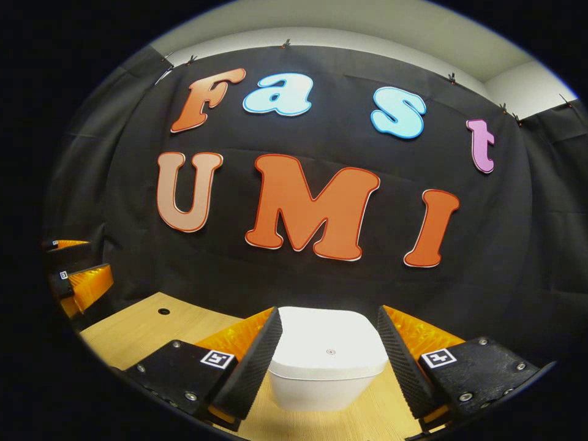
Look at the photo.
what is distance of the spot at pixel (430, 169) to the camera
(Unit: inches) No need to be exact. ~20 inches
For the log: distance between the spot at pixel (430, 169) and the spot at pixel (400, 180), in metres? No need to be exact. ~0.13 metres
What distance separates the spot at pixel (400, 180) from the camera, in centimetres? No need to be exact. ~52 centimetres
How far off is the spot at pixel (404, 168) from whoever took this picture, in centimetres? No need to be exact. ~51 centimetres
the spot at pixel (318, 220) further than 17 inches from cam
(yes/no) Yes
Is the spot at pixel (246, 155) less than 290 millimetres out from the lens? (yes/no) No
